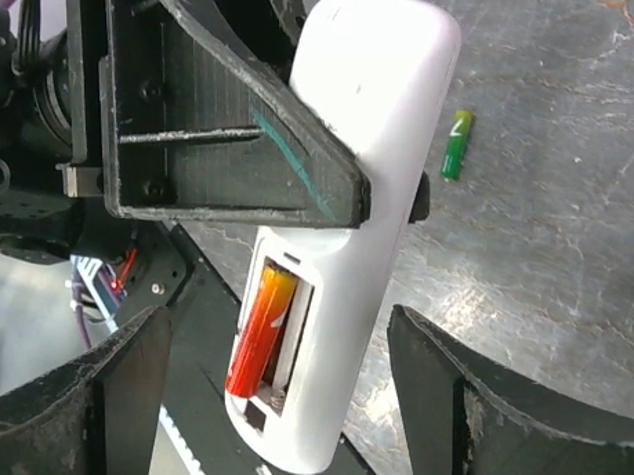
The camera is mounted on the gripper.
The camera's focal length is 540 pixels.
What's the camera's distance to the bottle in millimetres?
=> I'd need a view that shows the bottle, and this one doesn't.
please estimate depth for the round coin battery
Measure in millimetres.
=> This photo doesn't show any round coin battery.
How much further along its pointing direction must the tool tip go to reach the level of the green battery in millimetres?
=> 175 millimeters more.
